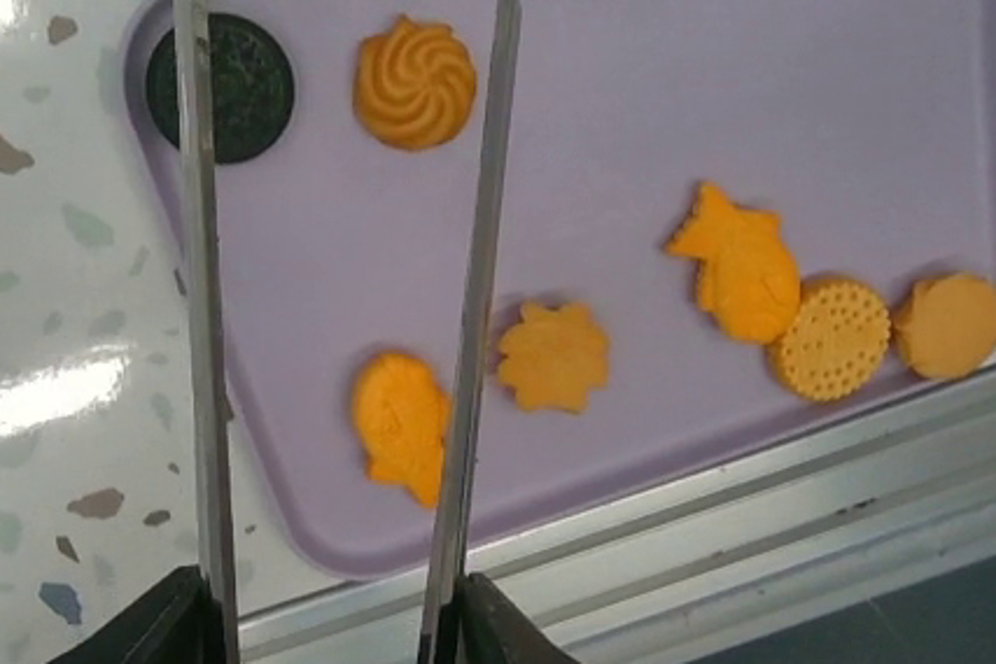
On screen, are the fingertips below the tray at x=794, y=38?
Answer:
yes
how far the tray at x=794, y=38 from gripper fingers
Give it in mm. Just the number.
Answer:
282
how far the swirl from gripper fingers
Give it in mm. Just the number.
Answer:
203
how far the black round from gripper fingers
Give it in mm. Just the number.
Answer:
198
